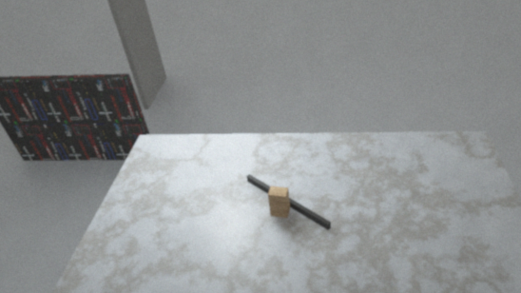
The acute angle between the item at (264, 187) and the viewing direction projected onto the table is 41 deg.
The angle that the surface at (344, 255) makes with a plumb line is 90 deg.
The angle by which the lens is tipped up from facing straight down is 52 deg.
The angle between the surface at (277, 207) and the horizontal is 90 deg.
